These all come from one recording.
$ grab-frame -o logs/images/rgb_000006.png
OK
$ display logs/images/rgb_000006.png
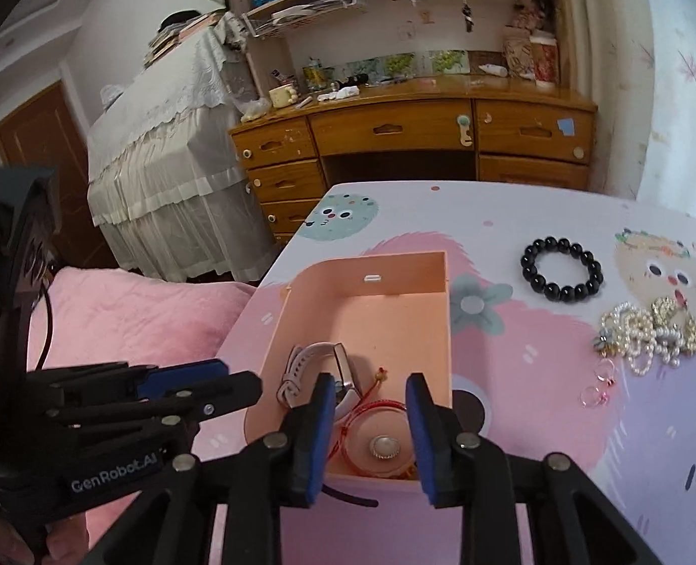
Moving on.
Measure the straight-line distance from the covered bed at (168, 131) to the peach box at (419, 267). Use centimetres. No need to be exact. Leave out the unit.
133

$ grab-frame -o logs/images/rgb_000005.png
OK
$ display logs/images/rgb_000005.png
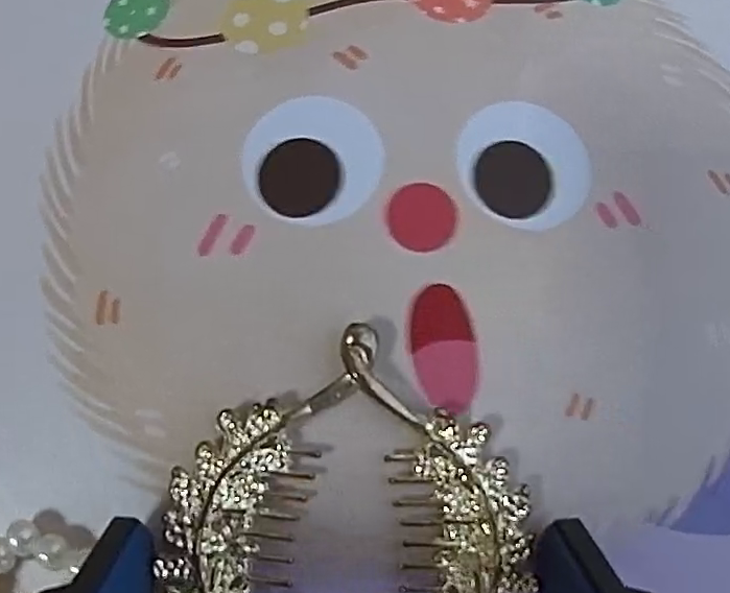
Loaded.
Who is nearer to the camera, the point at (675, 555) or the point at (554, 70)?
point at (675, 555)

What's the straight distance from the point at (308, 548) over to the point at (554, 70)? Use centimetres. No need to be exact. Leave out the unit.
12

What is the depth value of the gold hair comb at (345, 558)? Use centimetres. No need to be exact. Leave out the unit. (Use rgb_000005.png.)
12

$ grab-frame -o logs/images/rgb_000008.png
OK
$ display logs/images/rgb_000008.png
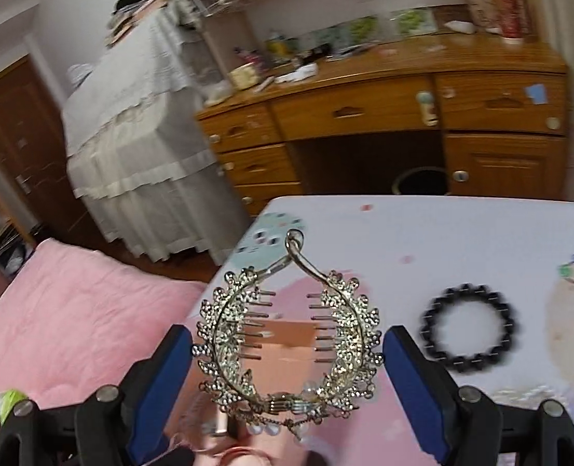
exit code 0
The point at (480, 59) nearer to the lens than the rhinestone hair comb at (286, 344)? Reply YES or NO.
NO

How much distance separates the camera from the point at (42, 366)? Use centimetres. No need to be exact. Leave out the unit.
66

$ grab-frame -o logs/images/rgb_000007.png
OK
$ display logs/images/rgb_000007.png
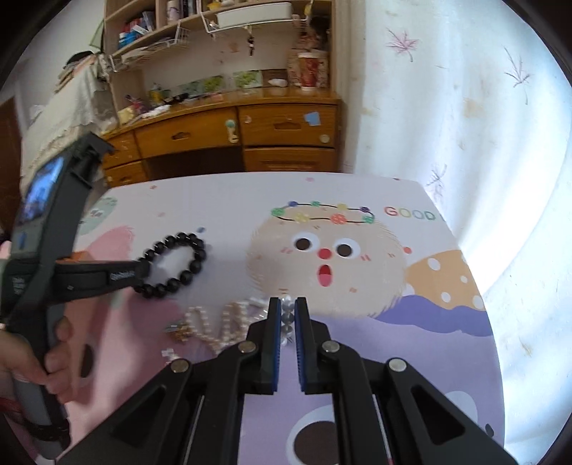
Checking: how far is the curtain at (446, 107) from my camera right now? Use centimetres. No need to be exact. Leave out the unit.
20

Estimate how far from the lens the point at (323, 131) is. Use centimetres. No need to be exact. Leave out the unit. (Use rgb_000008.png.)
90

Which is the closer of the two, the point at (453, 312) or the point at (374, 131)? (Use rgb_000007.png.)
point at (453, 312)

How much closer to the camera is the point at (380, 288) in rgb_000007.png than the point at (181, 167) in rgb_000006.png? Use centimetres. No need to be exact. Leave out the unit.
87

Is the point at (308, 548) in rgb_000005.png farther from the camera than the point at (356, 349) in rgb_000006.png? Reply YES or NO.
NO

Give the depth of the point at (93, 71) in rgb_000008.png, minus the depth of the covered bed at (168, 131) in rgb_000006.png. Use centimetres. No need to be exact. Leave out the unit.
40

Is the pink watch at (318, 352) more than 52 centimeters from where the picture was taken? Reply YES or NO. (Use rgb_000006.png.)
NO

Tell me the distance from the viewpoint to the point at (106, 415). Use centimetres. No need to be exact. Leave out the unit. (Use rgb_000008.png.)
6

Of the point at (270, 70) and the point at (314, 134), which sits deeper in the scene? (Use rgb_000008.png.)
point at (270, 70)

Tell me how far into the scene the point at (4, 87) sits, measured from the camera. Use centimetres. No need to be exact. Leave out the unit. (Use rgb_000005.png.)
14

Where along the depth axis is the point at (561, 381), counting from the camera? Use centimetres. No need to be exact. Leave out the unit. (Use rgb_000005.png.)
13

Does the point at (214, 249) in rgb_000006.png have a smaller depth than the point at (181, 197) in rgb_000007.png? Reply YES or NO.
NO

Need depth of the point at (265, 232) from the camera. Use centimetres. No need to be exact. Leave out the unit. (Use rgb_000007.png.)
25

